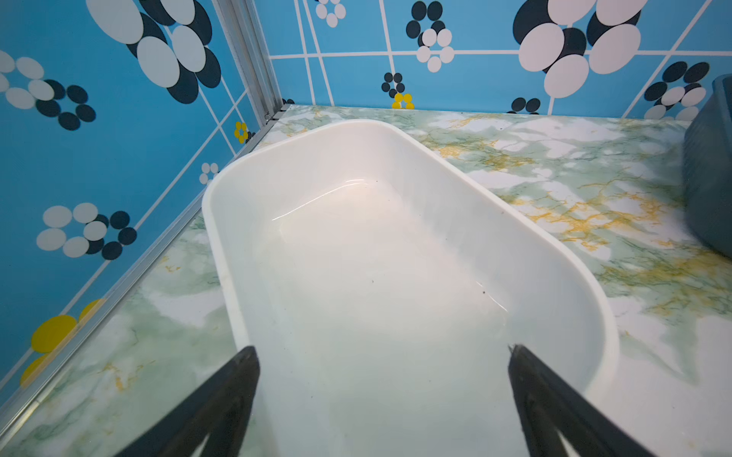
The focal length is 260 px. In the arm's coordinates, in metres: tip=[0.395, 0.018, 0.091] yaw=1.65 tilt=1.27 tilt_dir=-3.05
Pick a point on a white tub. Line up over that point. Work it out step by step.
White tub: pixel (387, 275)
Where the gripper would land: (383, 413)
Offset right in the picture ≈ 0.005 m
Offset up in the picture ≈ 0.087 m
Picture right, in the arm's axes = (cos(yaw), sin(yaw)) = (cos(1.65), sin(1.65)) = (-0.079, 0.997)
Picture up, in the arm's axes = (-sin(yaw), cos(yaw)) = (-0.997, -0.079)
Move = offset right × picture right + offset up × picture up = 0.005 × (-0.079, 0.997) + 0.087 × (-0.997, -0.079) = (-0.087, -0.002) m
New position = tip + move = (0.395, 0.018) + (-0.087, -0.002) = (0.308, 0.016) m
Length of the move = √((-0.087)² + (-0.002)²) = 0.087 m
Lined up already (within 0.02 m)? 0.087 ≥ 0.02, so no
